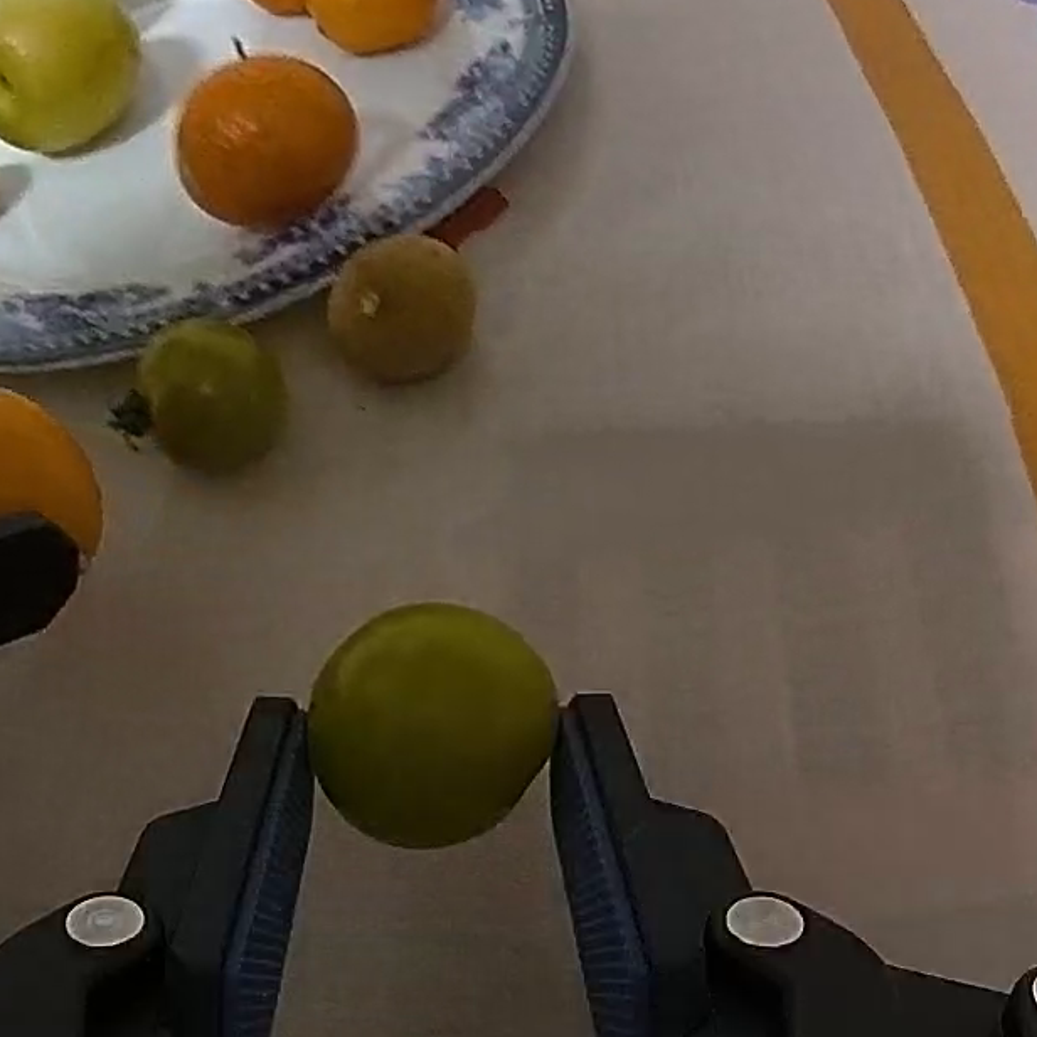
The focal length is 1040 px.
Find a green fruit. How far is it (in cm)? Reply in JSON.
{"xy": [216, 393], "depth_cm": 18.3}
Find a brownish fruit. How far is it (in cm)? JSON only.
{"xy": [404, 307], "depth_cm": 18.8}
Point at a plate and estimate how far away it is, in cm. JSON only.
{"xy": [499, 79], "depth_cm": 24.3}
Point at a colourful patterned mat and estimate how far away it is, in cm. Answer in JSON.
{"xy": [920, 334], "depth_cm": 19.0}
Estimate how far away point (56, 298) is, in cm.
22.5
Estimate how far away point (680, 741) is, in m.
0.151
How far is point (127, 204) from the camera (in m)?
0.252
